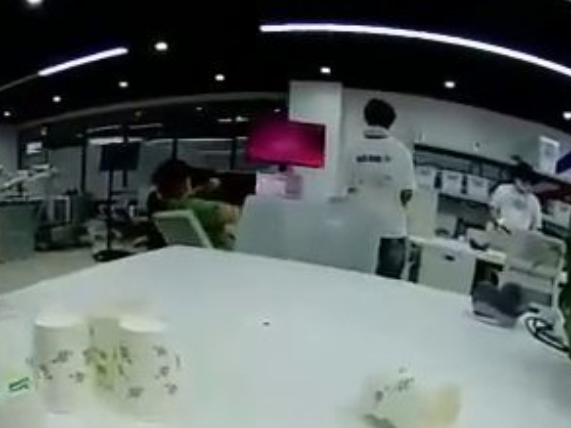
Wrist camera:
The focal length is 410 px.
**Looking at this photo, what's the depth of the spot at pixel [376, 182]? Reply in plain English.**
Depth: 2.4 metres.

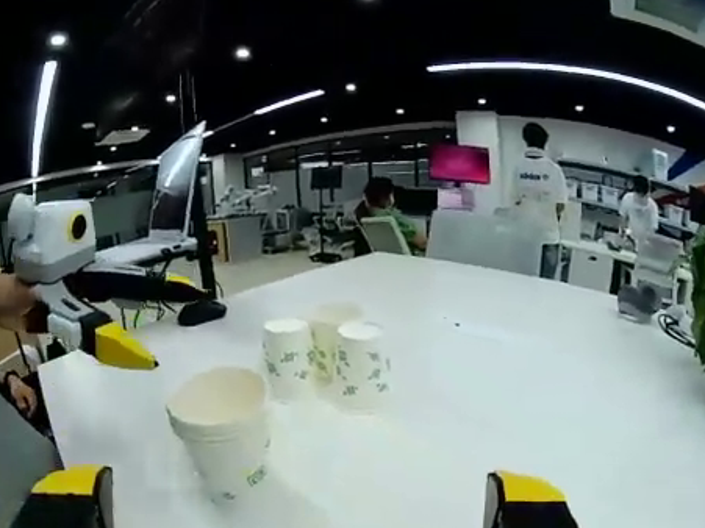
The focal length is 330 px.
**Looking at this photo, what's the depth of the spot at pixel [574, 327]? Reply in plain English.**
Depth: 0.6 metres.

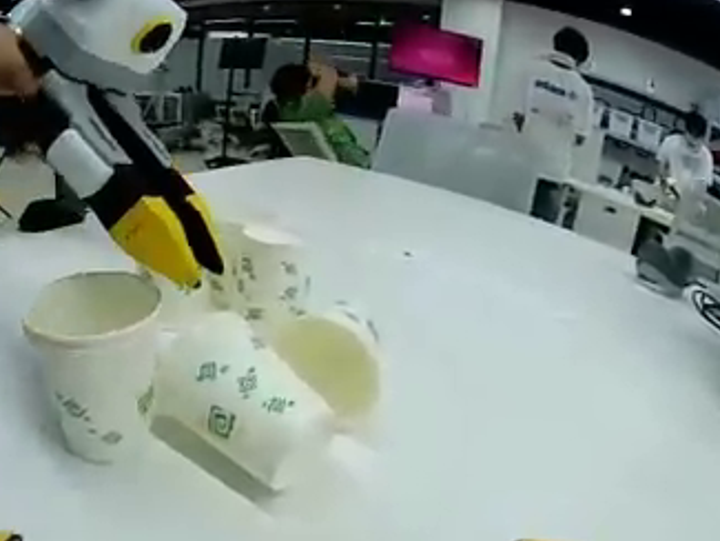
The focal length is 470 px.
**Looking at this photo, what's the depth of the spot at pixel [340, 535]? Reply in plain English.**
Depth: 0.2 metres.

